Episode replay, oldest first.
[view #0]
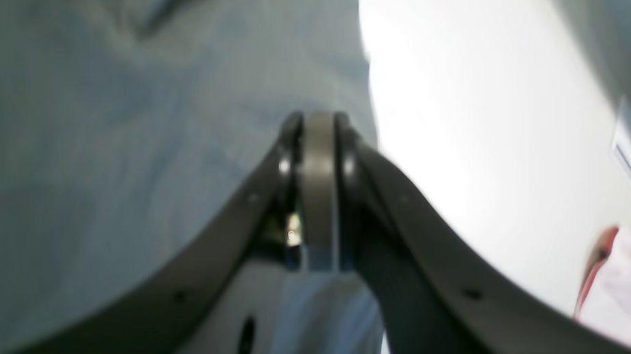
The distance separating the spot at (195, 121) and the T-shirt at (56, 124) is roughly six centimetres.
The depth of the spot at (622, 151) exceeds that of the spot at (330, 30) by twenty-five centimetres.
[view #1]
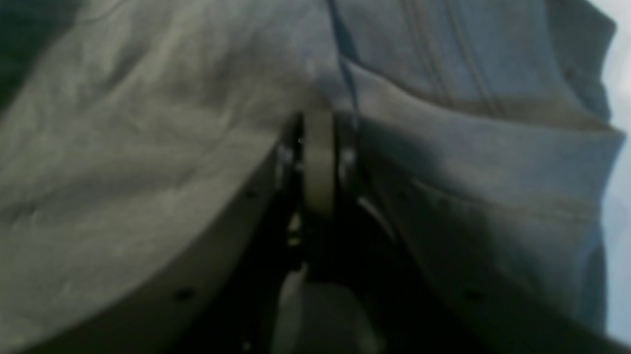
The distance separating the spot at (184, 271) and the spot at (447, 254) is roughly five centimetres.
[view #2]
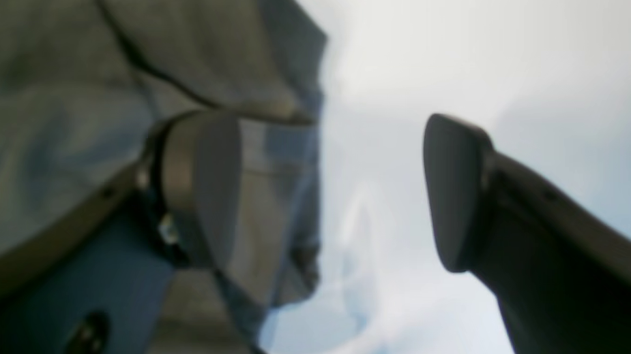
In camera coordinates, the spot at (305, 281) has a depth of eighteen centimetres.
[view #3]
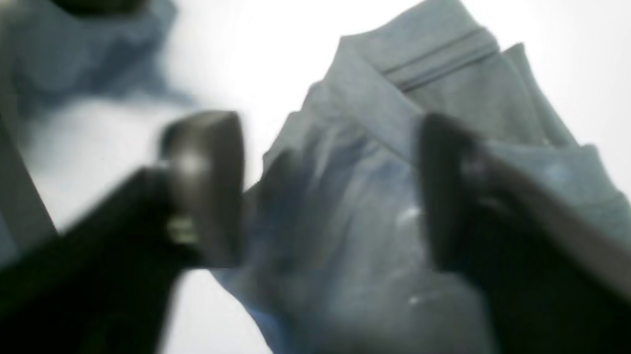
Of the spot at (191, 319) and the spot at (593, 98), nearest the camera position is the spot at (593, 98).
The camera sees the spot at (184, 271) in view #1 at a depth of six centimetres.
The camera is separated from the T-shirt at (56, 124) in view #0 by sixteen centimetres.
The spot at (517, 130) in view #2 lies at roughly nineteen centimetres from the camera.
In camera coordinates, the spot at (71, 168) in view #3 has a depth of twenty-six centimetres.
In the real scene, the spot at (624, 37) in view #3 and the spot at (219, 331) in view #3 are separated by twenty-six centimetres, point to point.
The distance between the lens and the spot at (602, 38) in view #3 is sixteen centimetres.
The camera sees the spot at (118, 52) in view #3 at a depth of twenty-four centimetres.
